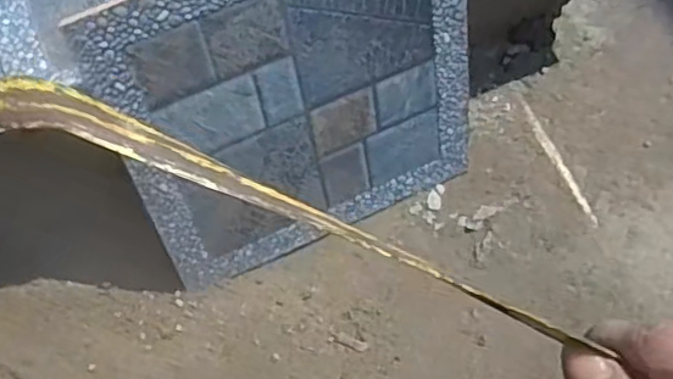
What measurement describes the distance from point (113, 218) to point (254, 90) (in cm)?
24.7

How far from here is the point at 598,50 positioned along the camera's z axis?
75.9 cm

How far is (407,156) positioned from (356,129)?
70mm

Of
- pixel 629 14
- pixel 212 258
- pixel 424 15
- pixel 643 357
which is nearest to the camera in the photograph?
pixel 643 357

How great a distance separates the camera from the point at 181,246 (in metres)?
0.587

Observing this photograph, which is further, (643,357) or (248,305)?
(248,305)

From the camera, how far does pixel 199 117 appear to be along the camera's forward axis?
20.20 inches

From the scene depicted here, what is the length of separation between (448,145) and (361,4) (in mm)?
190

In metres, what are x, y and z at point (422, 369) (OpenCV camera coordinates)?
(0.072, 0.155, 0.620)

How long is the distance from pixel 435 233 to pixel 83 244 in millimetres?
342

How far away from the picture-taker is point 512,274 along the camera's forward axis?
65.6cm

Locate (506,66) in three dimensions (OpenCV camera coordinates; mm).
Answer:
(172, -128, 732)

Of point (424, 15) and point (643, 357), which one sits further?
point (424, 15)

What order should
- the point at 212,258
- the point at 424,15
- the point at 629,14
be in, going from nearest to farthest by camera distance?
the point at 424,15
the point at 212,258
the point at 629,14

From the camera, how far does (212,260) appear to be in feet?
2.008

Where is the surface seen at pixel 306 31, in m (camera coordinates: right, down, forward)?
(-0.023, -0.118, 0.509)

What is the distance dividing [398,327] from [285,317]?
0.101 meters

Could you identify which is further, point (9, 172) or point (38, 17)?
point (9, 172)

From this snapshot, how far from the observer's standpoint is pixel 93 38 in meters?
0.434

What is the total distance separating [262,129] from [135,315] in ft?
0.689

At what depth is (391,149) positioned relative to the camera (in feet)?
2.042

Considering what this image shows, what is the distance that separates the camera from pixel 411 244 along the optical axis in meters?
0.664

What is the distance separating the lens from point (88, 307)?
1.982 ft
